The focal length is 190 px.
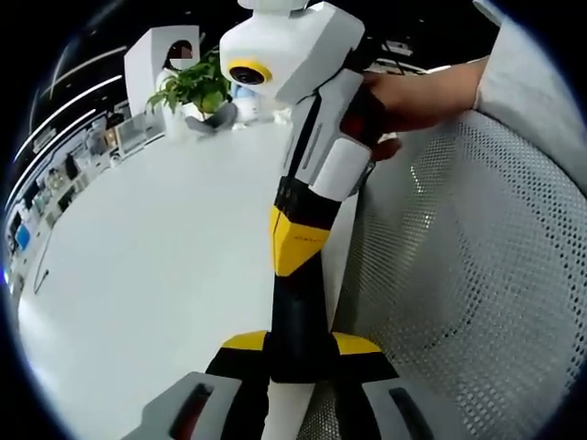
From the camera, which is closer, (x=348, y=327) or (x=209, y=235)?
(x=348, y=327)

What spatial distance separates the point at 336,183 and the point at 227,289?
12.1cm

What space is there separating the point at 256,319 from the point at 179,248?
12.2 centimetres

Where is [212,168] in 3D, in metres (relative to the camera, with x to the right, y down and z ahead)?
(-0.170, -0.129, 0.315)

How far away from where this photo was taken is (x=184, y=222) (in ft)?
0.693

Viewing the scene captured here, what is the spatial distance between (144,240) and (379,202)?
0.298m

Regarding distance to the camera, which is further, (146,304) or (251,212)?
(251,212)

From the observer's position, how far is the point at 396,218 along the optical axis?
0.548ft

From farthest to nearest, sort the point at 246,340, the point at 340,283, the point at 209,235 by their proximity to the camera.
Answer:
the point at 209,235 > the point at 340,283 > the point at 246,340

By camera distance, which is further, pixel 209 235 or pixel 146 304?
pixel 209 235

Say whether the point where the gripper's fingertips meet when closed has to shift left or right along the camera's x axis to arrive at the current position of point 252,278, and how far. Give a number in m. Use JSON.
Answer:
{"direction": "left", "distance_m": 0.041}

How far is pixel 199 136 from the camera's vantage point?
497 millimetres

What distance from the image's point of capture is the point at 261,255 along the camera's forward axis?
0.175m

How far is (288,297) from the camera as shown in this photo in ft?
0.375

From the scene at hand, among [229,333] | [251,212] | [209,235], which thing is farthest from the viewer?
[251,212]

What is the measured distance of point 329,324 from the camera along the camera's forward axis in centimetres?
13.0

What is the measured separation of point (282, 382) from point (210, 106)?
72.3cm

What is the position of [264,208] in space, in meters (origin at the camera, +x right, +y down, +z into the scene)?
(-0.046, -0.034, 0.222)

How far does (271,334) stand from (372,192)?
0.195m

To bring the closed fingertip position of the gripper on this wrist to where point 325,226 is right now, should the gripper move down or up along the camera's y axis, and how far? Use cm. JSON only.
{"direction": "up", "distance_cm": 5.6}

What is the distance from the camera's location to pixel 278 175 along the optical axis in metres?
0.278

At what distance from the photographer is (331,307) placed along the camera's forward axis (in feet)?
0.453

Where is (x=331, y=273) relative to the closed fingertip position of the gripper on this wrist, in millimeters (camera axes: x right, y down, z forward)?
(26, -20, 36)

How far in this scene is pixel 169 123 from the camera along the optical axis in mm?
581

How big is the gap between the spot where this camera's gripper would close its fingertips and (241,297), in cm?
5.2

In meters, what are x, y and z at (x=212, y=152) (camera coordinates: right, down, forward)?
(-0.208, -0.193, 0.374)
